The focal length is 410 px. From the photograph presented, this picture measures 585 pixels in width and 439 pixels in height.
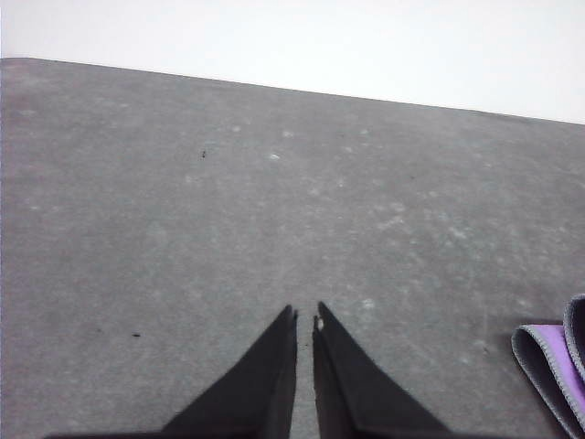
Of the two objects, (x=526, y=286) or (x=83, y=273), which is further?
(x=526, y=286)

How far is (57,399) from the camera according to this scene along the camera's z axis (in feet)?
0.69

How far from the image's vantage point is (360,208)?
411mm

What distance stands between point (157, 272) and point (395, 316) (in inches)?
6.73

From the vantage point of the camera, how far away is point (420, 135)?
61.1 cm

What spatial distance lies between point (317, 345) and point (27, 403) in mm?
182

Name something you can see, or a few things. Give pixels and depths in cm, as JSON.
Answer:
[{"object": "cloth", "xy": [553, 361], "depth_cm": 24.8}]

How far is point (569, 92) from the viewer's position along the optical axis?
743mm

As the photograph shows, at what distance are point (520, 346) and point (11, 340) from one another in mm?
309

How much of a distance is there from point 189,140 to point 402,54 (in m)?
0.40

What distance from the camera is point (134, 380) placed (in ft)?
0.74

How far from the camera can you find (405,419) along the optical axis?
7.2 centimetres

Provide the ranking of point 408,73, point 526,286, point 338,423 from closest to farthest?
point 338,423 → point 526,286 → point 408,73

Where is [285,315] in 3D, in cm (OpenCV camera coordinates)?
(-0.5, 2.8, 12.0)

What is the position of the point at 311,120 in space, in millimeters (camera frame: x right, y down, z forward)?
(10, -144, 605)

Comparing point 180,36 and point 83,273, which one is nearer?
point 83,273

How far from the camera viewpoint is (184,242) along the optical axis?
327 mm

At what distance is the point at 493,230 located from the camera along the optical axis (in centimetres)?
40.9
